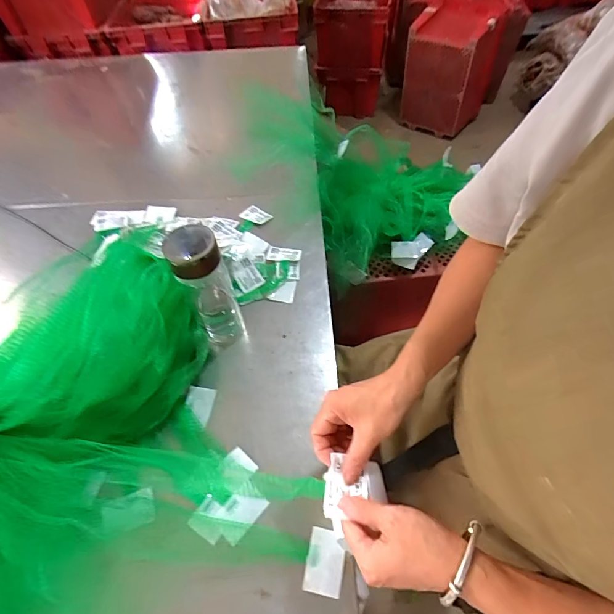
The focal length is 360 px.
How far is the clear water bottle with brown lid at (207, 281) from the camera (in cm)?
51.0
